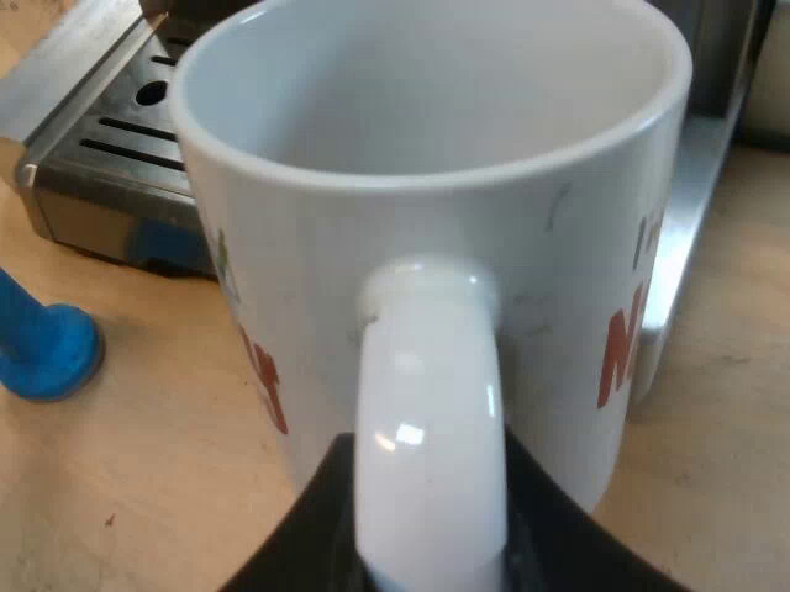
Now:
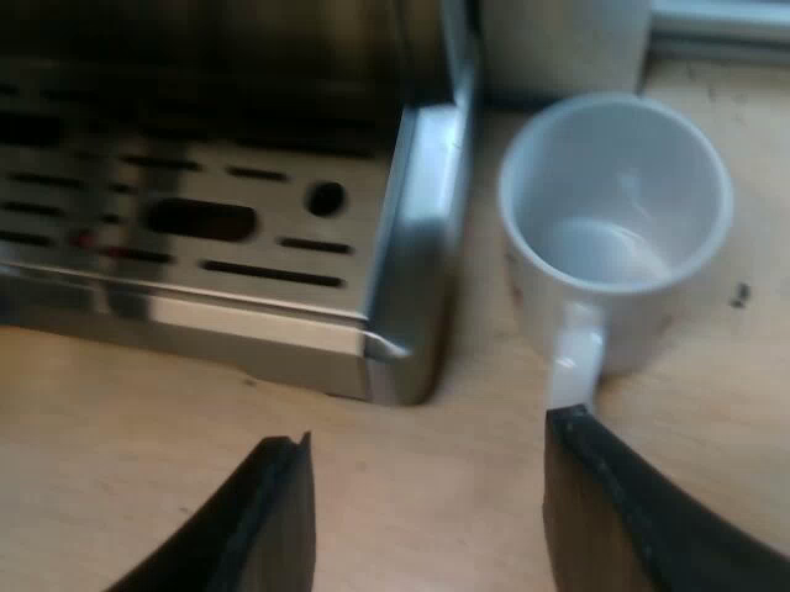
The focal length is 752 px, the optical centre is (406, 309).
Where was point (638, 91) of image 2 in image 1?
out of view
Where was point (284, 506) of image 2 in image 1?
on the gripper
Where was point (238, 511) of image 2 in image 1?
on the gripper
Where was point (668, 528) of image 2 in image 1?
on the gripper
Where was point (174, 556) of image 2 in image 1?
on the gripper
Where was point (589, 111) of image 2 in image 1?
out of view
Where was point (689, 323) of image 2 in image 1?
out of view
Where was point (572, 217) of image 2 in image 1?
out of view
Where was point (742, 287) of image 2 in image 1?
out of view
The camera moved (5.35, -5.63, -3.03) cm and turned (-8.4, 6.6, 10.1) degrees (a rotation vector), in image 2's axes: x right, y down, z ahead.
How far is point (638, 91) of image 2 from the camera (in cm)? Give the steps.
Same point in image 1: out of view, so can't triangulate
Estimated depth ≈ 40.1 cm
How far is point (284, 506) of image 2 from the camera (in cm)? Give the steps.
Same point in image 1: it moves with the camera, so can't triangulate
Estimated depth ≈ 10.4 cm
